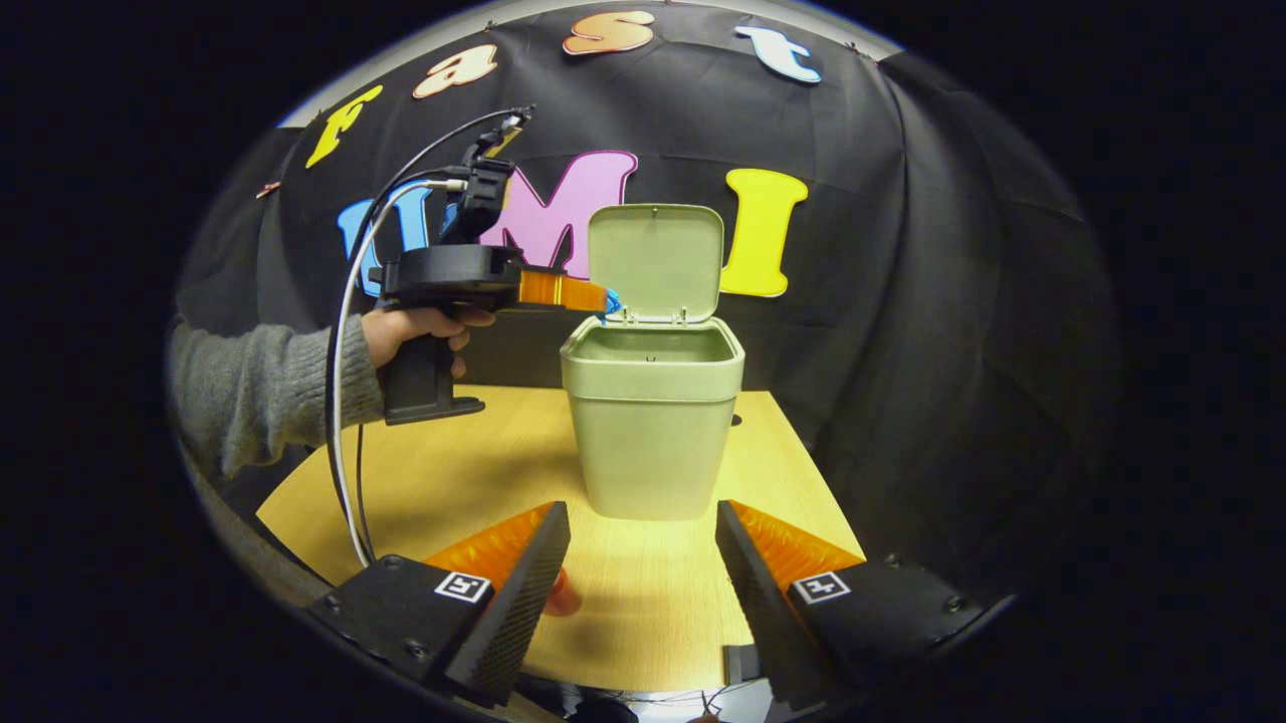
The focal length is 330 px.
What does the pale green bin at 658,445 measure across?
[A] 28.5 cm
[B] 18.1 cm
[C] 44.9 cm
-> [B] 18.1 cm
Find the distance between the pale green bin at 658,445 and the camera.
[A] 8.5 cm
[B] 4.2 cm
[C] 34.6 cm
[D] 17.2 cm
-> [C] 34.6 cm
